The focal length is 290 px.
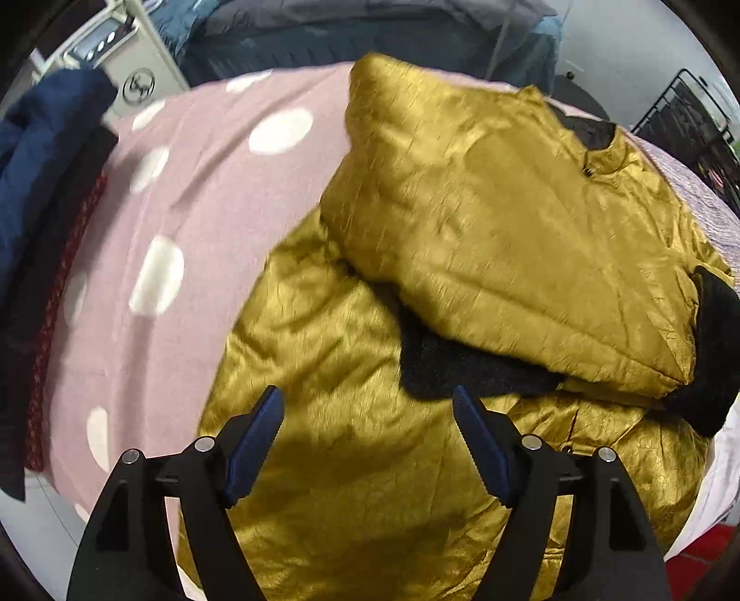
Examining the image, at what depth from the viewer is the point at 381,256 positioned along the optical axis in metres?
0.152

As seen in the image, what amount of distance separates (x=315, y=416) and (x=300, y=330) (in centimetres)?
5.5

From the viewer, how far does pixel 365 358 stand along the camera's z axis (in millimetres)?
172

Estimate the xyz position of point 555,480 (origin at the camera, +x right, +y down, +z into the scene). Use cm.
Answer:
(5.1, 4.7, 5.2)

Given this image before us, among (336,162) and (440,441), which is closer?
(440,441)

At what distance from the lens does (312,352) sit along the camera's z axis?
0.171 meters

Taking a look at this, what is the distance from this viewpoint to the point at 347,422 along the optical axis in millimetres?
164

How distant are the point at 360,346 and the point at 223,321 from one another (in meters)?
0.116

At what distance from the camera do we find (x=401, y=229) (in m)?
0.143

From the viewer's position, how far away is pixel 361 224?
15.8 centimetres

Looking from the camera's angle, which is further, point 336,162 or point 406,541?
point 336,162

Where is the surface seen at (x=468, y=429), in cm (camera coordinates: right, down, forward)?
(3.7, 4.4, 9.2)

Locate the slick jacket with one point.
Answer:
(486, 222)

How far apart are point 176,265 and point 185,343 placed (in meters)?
0.074

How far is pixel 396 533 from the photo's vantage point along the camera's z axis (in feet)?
0.466

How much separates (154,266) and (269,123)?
0.196 metres

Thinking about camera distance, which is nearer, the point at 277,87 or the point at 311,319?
the point at 311,319

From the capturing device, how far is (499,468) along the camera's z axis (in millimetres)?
65
